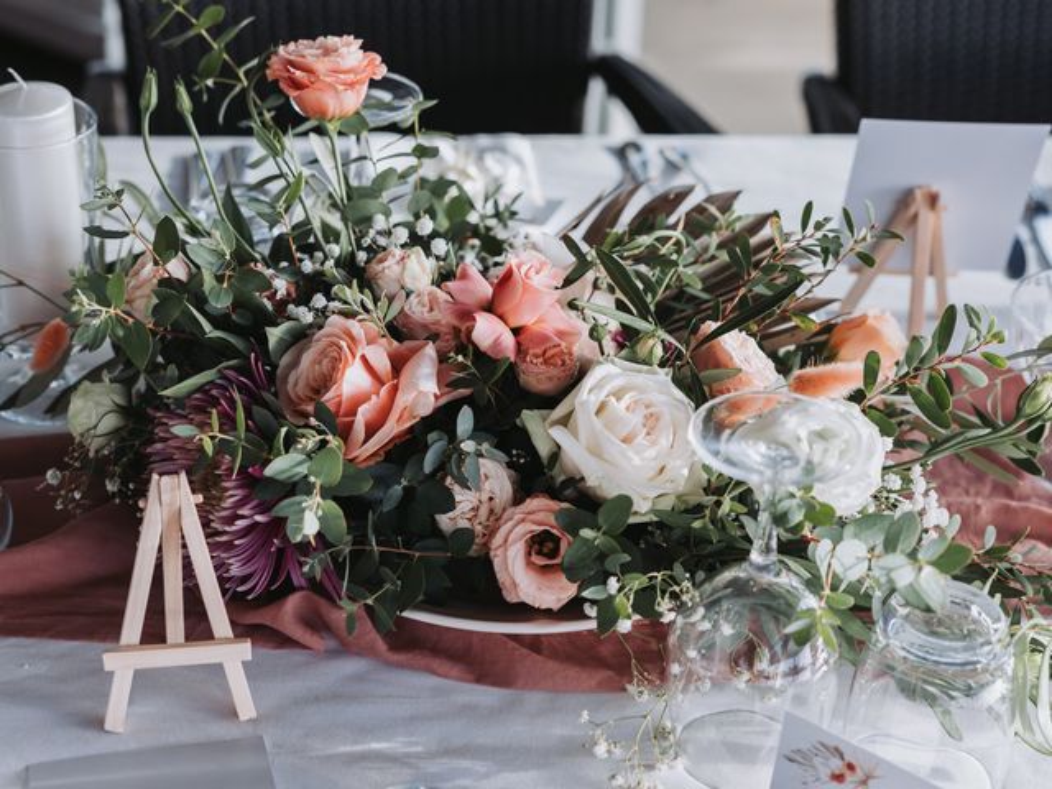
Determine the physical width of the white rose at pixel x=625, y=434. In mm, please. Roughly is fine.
The physical width of the white rose at pixel x=625, y=434 comes out to 71 mm.
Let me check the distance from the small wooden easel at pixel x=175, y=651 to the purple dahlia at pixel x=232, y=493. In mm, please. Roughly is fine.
The direct distance between the small wooden easel at pixel x=175, y=651 and the purple dahlia at pixel x=232, y=493 works out to 83 mm.
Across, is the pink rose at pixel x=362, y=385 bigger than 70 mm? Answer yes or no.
yes
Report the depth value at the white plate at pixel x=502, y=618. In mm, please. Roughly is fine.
The white plate at pixel x=502, y=618 is at a depth of 1093 mm.
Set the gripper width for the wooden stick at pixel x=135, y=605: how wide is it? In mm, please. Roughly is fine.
The breadth of the wooden stick at pixel x=135, y=605 is about 10 mm.
